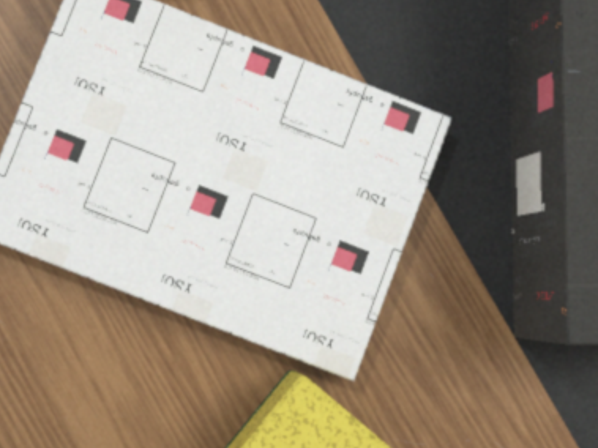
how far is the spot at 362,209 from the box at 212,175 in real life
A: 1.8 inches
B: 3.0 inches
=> B
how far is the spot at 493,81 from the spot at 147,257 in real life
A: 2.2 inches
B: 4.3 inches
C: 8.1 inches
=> C
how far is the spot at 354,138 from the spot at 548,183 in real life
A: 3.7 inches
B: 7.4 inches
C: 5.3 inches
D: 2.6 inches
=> A
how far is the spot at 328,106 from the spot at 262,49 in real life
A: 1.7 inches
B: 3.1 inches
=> A
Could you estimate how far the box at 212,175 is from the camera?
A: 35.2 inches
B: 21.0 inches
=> B
